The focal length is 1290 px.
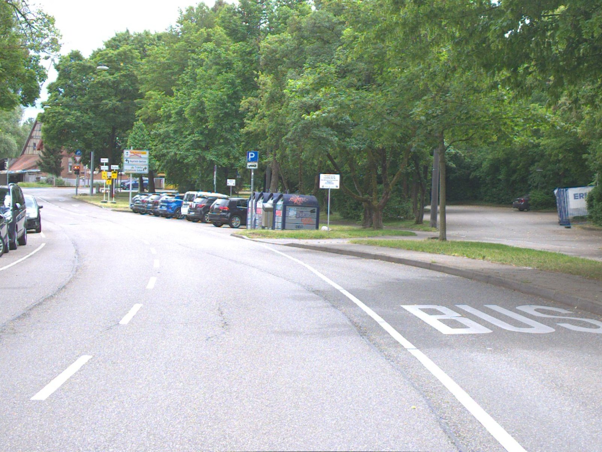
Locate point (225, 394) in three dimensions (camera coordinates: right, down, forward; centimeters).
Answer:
(-60, 133, 1022)

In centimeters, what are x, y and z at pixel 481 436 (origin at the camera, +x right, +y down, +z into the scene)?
(120, 138, 852)

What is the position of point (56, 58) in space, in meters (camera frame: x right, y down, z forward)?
(-7.37, -5.00, 38.87)

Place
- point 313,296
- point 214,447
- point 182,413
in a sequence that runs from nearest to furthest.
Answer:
point 214,447, point 182,413, point 313,296

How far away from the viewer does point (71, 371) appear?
11.6 m

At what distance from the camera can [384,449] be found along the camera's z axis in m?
8.14

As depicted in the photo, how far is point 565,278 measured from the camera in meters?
23.2

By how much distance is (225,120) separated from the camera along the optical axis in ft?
237

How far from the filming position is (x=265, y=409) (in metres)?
9.55

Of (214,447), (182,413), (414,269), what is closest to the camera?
(214,447)

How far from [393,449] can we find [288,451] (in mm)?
669

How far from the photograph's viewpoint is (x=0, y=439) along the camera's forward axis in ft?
27.3

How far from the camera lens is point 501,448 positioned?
818 centimetres

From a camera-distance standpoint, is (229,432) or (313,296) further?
(313,296)

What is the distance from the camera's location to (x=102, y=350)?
529 inches

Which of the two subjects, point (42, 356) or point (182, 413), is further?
point (42, 356)

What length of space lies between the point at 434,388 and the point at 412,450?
8.58 ft

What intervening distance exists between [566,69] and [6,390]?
53.2 ft

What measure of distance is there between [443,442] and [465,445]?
0.57 ft

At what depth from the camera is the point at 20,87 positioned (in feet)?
130

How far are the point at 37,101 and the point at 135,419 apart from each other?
33.9 m

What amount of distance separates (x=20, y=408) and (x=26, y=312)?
317 inches

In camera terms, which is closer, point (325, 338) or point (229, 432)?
point (229, 432)
